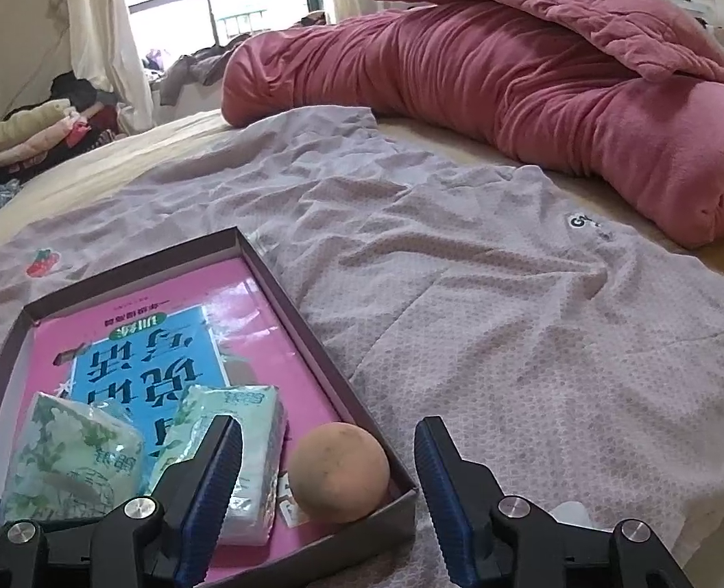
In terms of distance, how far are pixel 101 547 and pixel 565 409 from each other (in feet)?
0.661

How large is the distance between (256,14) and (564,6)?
3.636 meters

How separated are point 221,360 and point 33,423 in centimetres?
13.9

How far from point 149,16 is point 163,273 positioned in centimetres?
358.4

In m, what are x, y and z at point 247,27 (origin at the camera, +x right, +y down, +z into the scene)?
(-0.952, -2.362, 3.094)

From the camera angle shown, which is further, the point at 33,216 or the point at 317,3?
the point at 317,3

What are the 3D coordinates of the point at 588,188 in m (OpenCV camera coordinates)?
(0.261, -0.122, 0.426)

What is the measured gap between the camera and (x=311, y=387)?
234 millimetres

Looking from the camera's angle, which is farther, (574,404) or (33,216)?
(33,216)

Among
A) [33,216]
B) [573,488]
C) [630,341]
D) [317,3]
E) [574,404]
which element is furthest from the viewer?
[317,3]

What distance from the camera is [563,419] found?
18.5 cm

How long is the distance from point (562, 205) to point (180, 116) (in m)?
2.889

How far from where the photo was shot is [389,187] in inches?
17.13

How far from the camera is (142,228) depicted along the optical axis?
49.0cm

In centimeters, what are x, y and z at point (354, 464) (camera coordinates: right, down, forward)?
(-0.2, 5.8, 13.6)

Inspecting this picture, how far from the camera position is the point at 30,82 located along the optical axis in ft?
6.127

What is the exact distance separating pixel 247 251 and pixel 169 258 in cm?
7.7

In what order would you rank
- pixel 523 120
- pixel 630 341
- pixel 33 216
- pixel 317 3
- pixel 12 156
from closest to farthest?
pixel 630 341 < pixel 523 120 < pixel 33 216 < pixel 12 156 < pixel 317 3

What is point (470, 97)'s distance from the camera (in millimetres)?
565

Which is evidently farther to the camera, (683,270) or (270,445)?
(683,270)

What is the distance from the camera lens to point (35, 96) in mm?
1926

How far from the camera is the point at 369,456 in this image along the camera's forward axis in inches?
5.55

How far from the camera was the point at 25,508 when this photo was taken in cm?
10.7
